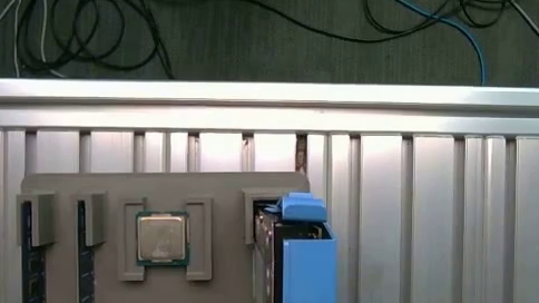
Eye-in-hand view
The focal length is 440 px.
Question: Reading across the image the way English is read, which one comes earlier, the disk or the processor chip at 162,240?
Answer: the processor chip

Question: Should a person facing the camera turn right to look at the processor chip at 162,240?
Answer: yes

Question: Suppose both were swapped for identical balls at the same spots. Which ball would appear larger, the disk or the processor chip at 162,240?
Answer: the disk

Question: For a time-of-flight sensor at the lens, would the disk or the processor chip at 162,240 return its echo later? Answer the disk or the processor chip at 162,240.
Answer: the processor chip

